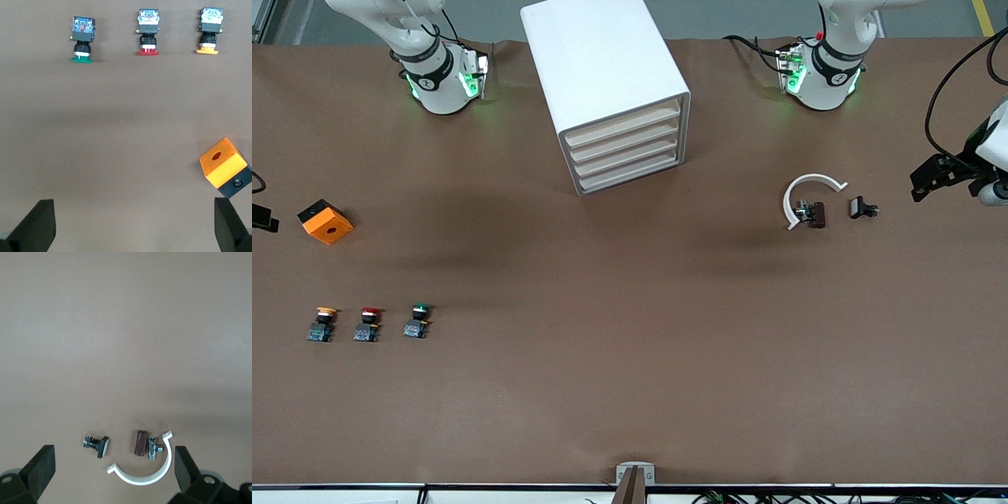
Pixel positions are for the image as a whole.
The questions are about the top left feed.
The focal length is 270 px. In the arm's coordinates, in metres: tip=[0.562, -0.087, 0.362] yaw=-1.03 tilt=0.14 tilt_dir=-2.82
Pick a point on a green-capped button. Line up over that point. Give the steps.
Green-capped button: at (81, 41)
Going straight down, the gripper lands at: (150, 87)
Error right in the image ≈ -0.118 m
Error up in the image ≈ 0.089 m
Image right, in the arm's axes = (cos(yaw), sin(yaw)) = (cos(-1.03), sin(-1.03)) = (0.515, -0.857)
Image up, in the arm's axes = (-sin(yaw), cos(yaw)) = (0.857, 0.515)
Move = error right × image right + error up × image up = -0.118 × (0.515, -0.857) + 0.089 × (0.857, 0.515) = (0.016, 0.147) m
New position = tip + move = (0.562, -0.087) + (0.016, 0.147) = (0.578, 0.060) m
Distance to move = √(0.016² + 0.147²) = 0.148 m
Lined up before the move (within 0.02 m)? 0.148 ≥ 0.02, so no
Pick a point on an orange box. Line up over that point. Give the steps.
Orange box: at (226, 168)
Going straight down, the gripper lands at: (150, 87)
Error right in the image ≈ 0.135 m
Error up in the image ≈ -0.132 m
Image right, in the arm's axes = (cos(yaw), sin(yaw)) = (cos(-1.03), sin(-1.03)) = (0.515, -0.857)
Image up, in the arm's axes = (-sin(yaw), cos(yaw)) = (0.857, 0.515)
Move = error right × image right + error up × image up = 0.135 × (0.515, -0.857) + (-0.132) × (0.857, 0.515) = (-0.044, -0.184) m
New position = tip + move = (0.562, -0.087) + (-0.044, -0.184) = (0.518, -0.271) m
Distance to move = √((-0.044)² + (-0.184)²) = 0.189 m
Lined up before the move (within 0.02 m)? 0.189 ≥ 0.02, so no
